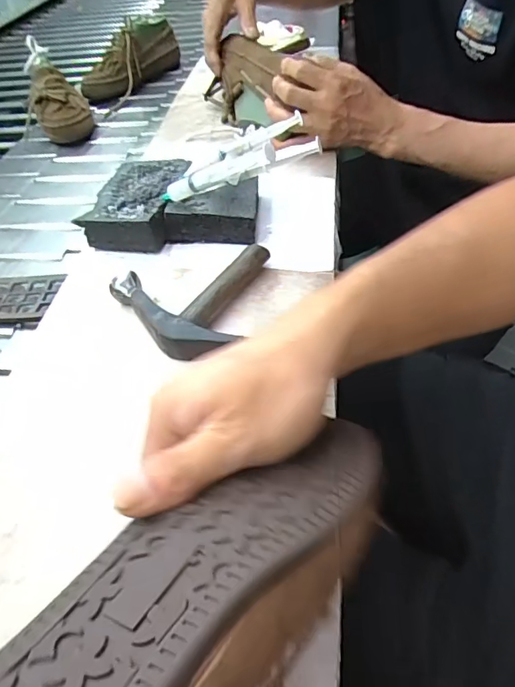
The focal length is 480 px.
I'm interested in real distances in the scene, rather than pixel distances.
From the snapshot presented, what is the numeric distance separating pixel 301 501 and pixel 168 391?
85mm

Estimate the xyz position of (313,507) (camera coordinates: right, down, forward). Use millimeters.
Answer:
(25, 72, 212)

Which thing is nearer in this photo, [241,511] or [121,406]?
[241,511]

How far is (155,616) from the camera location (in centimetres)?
16.8

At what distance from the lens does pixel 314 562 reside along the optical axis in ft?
0.637

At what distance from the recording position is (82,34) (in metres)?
1.475

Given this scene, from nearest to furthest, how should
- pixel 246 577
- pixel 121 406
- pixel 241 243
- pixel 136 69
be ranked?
pixel 246 577
pixel 121 406
pixel 241 243
pixel 136 69

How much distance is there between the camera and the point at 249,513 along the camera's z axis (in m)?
0.208

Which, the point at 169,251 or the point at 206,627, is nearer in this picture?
the point at 206,627

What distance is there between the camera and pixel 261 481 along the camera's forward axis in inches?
8.86

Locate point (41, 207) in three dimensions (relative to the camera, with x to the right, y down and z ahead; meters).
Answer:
(-0.306, -0.192, 0.682)

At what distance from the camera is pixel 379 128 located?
0.569 metres

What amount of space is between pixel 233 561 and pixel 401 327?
0.510ft

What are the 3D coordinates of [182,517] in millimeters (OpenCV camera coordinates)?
(-33, 76, 210)

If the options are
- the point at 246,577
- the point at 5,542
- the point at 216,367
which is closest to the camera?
the point at 246,577

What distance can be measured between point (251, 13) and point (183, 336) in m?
0.537

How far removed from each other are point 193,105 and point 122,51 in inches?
12.42

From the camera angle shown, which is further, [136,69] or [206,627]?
[136,69]

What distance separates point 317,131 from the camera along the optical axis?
569 mm

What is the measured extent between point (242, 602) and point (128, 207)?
403mm

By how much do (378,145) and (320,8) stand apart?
1.448ft

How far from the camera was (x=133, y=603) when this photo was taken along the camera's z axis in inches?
6.87

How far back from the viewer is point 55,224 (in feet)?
2.059
